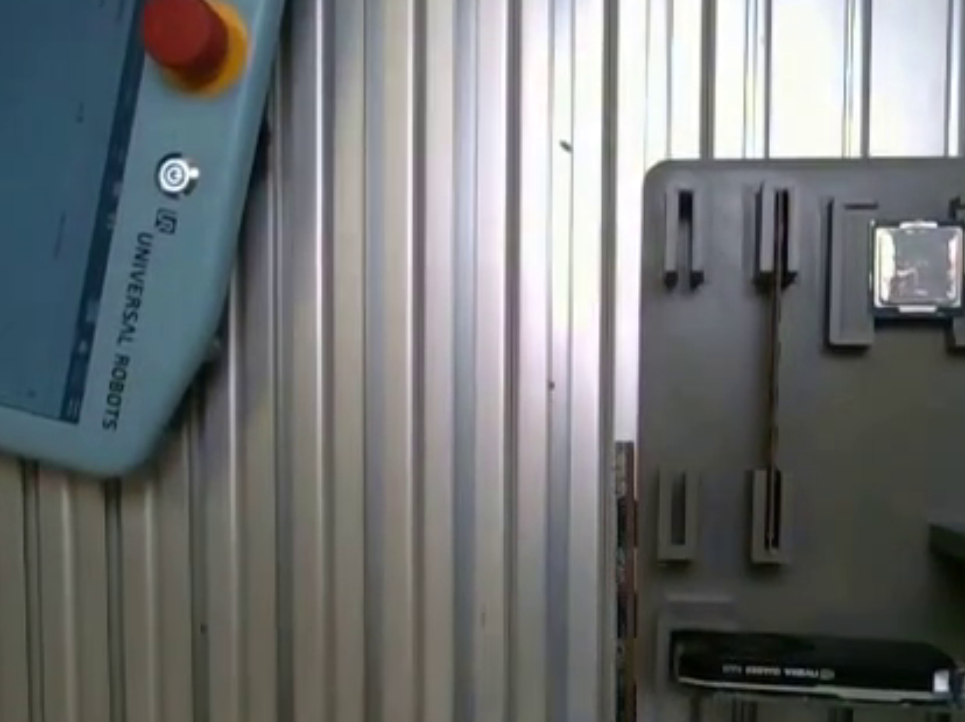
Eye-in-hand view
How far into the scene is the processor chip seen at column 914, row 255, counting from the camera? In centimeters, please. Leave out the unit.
34.7
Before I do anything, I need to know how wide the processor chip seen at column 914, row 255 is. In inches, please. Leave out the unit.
1.3
